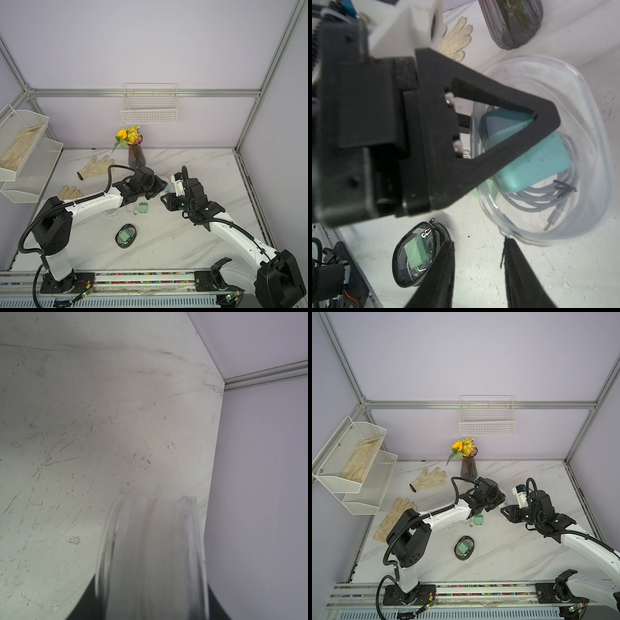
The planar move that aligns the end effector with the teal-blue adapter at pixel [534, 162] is 33 mm to the right and 37 mm up.
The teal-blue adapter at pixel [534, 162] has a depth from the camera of 100 mm.
